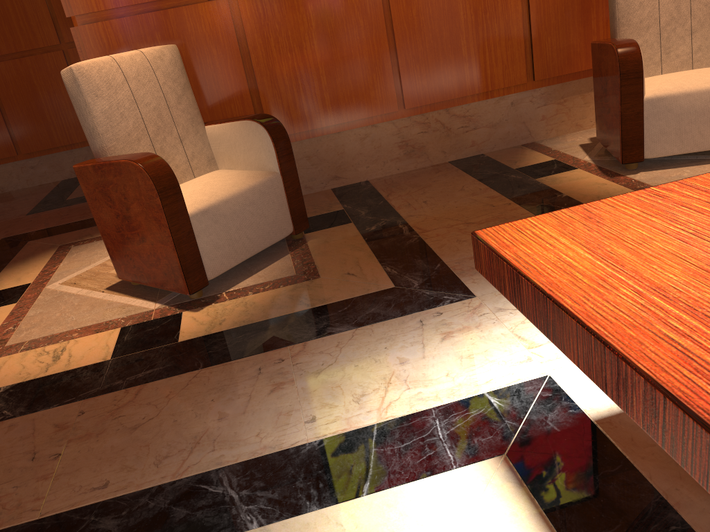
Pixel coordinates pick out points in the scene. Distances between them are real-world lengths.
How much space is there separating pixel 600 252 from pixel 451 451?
0.64 meters

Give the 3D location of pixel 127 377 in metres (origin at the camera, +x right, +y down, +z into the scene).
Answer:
(-0.74, 0.44, 2.01)

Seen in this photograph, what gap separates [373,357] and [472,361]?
30 centimetres

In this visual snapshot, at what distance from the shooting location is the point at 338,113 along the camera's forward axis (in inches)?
136

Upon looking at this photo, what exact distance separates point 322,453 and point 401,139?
2421mm

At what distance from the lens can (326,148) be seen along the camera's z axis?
11.6 feet

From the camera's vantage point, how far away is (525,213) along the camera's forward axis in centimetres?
272

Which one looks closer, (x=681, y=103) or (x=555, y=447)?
(x=555, y=447)

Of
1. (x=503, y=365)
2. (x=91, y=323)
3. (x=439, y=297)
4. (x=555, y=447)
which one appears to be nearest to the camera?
(x=555, y=447)

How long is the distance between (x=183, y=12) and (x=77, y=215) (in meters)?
1.72

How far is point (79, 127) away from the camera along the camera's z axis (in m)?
5.25

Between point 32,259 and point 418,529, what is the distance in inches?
115

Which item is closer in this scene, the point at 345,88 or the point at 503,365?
the point at 503,365

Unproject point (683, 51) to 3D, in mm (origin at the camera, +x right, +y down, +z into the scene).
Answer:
(1651, -956, 3090)

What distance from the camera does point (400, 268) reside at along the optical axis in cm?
241

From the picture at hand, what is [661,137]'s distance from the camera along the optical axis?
9.45ft

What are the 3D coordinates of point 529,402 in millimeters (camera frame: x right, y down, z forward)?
(435, 401, 1534)

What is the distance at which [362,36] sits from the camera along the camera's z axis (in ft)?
11.0

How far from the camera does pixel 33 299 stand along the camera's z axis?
2.81m

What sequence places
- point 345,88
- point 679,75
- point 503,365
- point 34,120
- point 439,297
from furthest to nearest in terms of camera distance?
point 34,120 → point 345,88 → point 679,75 → point 439,297 → point 503,365

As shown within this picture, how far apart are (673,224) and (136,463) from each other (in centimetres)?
137

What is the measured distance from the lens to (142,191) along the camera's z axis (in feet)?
7.61
